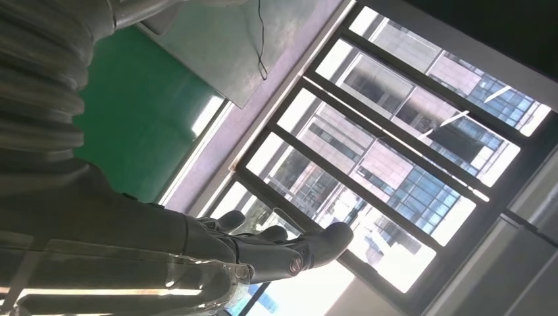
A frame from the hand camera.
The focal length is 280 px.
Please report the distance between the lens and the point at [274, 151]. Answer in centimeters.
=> about 301.7 centimeters
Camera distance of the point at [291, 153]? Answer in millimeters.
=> about 2978 millimeters
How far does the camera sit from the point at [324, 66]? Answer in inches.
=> about 120.0 inches
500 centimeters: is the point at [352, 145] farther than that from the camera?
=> no
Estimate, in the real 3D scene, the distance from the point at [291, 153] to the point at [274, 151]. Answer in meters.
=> about 0.191 meters
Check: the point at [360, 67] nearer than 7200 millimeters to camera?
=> yes
